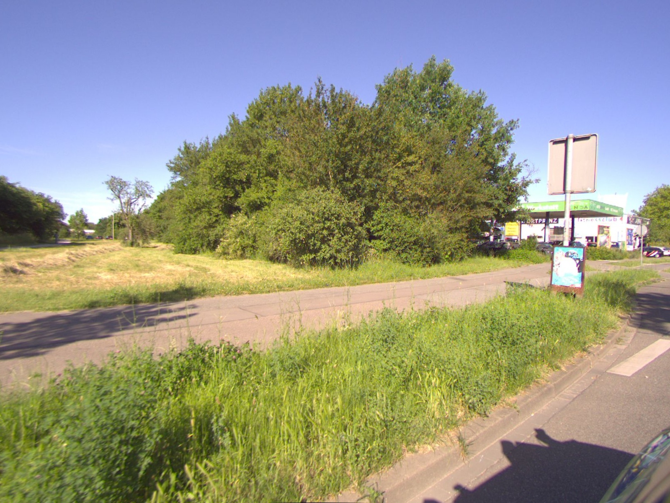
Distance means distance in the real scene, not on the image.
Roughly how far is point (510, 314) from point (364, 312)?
2.54 meters

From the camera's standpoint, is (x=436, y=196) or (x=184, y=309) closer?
(x=184, y=309)

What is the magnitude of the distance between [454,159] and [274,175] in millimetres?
10171

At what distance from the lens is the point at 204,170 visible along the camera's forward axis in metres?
21.7

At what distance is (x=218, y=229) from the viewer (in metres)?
22.7

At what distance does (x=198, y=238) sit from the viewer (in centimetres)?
2439

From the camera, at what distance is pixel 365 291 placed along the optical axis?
10840 mm

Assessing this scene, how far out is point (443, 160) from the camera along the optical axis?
75.8ft

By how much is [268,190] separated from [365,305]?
49.3 ft

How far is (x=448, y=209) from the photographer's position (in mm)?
22407

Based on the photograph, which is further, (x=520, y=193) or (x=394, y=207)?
(x=520, y=193)

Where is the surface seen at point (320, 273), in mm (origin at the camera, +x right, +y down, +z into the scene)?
(-484, 681, 13408)

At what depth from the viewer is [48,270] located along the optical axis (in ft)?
42.2

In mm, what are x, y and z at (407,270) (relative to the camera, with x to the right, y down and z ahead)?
(2646, 684, 15314)

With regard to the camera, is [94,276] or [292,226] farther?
[292,226]

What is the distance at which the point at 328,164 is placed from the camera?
16575 millimetres

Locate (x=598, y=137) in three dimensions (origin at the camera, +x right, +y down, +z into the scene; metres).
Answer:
(5.83, -2.44, 9.43)

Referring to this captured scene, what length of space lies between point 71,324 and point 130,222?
1752 inches

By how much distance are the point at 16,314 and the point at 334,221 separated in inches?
363

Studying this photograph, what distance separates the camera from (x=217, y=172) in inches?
864

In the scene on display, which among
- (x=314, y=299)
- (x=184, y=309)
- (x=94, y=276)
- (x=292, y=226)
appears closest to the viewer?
(x=184, y=309)

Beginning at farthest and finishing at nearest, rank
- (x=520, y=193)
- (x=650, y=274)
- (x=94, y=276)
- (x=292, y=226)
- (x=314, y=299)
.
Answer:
(x=520, y=193)
(x=650, y=274)
(x=292, y=226)
(x=94, y=276)
(x=314, y=299)

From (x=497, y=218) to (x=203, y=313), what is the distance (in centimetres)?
2626
